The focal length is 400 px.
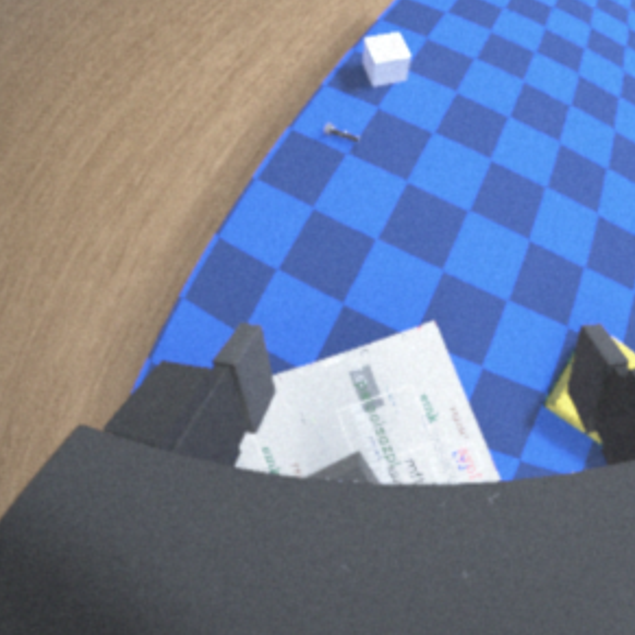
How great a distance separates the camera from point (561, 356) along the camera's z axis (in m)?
0.279

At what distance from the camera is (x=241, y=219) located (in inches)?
12.68

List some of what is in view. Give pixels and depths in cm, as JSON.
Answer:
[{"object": "cube", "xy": [385, 60], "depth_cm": 29.7}, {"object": "bolt", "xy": [341, 134], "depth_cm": 31.8}]

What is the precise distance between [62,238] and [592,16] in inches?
63.84

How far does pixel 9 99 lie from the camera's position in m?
1.445

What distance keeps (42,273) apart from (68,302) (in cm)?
18.1

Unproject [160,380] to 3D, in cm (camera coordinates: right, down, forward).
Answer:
(-3.5, 1.5, 8.5)

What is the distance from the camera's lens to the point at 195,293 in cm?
31.7

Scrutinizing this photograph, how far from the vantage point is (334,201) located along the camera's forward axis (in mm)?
317

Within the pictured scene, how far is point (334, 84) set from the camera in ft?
1.100

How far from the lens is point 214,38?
135.6 centimetres

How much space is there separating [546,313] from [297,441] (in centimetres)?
21.4

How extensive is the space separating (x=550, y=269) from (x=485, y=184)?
0.308ft

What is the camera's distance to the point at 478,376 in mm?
285

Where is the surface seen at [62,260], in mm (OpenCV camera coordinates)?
(-933, -135, 1260)
